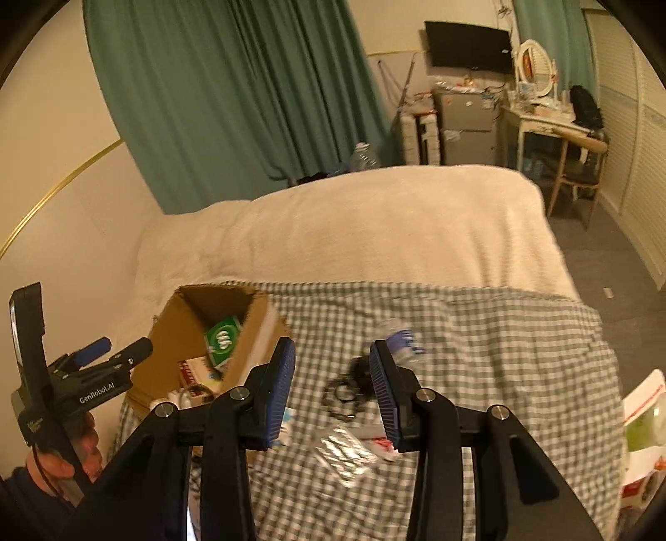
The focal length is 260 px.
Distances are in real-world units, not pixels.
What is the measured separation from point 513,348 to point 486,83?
219.5cm

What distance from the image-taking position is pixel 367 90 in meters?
1.693

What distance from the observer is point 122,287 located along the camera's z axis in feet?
2.504

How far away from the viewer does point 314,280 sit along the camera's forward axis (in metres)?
0.548

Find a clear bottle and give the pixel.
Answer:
[402, 343]

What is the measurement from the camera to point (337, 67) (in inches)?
63.07

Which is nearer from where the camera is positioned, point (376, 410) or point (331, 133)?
point (376, 410)

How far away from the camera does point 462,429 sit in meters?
0.066

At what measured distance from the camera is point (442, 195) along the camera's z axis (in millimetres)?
561

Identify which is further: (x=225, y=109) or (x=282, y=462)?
(x=225, y=109)

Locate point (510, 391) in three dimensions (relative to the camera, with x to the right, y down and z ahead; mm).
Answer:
(277, 176, 301)

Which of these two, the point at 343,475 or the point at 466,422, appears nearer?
the point at 466,422

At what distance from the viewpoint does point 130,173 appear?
2.579ft

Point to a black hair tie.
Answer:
(346,395)

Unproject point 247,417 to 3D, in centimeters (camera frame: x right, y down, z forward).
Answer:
(-2.8, 4.6, 7.3)

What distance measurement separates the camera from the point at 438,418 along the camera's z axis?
0.224 feet

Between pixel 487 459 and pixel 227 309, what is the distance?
1.548 ft

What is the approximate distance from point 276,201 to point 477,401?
2.358 feet

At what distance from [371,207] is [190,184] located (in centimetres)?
112.8
